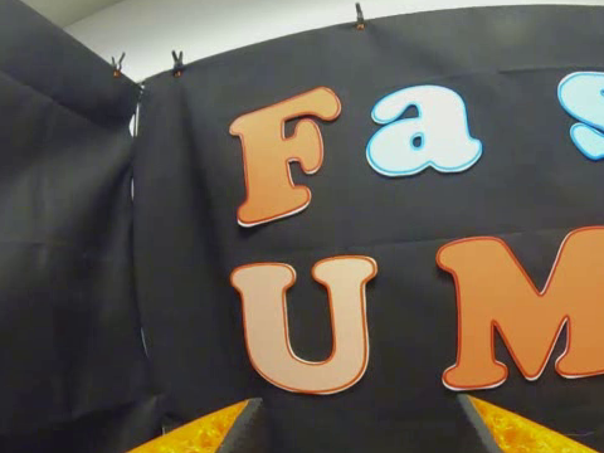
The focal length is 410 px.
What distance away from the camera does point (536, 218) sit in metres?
0.655

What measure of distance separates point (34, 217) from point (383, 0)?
113.8cm

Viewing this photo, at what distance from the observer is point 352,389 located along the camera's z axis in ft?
2.396

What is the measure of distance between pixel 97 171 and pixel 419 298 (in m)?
0.820

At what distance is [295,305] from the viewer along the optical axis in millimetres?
822

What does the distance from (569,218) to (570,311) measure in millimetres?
198

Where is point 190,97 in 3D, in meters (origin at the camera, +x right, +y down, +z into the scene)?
(-0.323, -0.412, 1.062)

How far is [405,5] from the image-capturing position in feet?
3.324

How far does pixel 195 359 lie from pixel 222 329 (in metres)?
0.117

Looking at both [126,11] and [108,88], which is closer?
[108,88]

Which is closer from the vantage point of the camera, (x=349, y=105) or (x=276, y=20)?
(x=349, y=105)

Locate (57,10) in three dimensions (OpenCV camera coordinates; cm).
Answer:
(-133.9, -127.7, 153.7)

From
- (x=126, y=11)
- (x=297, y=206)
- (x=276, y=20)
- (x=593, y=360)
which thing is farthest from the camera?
(x=126, y=11)

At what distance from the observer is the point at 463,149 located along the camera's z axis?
2.478 ft

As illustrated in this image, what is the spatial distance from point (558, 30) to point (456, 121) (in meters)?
0.428

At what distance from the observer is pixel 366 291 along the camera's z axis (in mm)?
759

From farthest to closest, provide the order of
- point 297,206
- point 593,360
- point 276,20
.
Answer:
point 276,20, point 297,206, point 593,360

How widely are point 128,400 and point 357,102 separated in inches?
37.86

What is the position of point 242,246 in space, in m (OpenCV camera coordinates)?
(-0.137, 0.050, 0.910)

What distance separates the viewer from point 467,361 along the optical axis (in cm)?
64.0

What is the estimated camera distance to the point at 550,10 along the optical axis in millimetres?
762

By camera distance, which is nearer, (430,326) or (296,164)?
(430,326)

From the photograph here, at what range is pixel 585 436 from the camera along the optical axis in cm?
50.0
